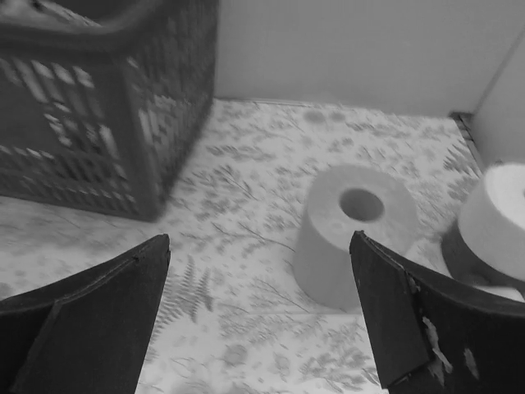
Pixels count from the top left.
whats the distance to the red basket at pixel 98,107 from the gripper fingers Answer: Approximately 18.7 cm.
